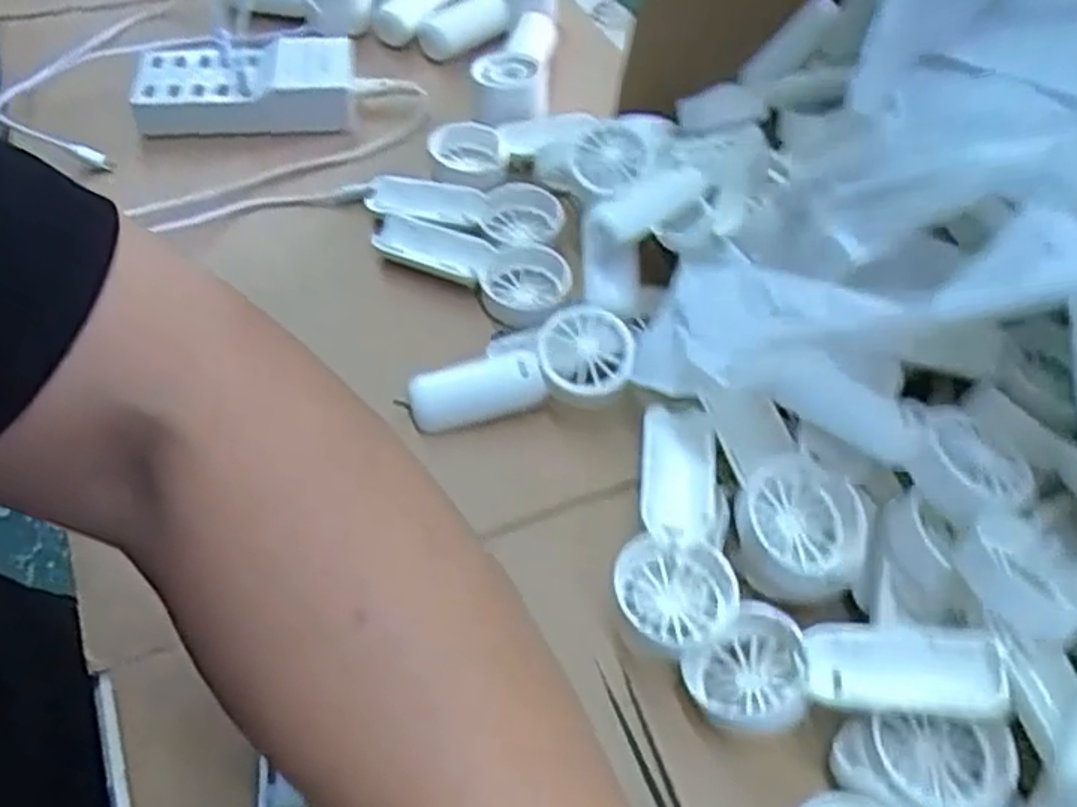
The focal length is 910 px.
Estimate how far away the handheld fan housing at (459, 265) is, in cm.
49.6
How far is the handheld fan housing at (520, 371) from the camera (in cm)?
44.0
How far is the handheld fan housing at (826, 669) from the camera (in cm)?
33.7
